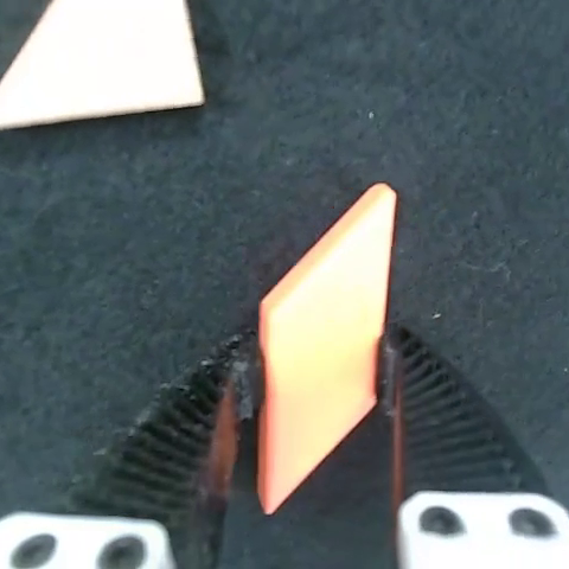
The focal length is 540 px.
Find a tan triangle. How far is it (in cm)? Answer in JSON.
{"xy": [102, 65], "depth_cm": 8.4}
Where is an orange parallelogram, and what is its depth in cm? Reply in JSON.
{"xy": [327, 333], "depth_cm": 11.4}
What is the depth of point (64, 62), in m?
0.082
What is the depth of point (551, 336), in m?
0.137
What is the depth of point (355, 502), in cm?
13.8
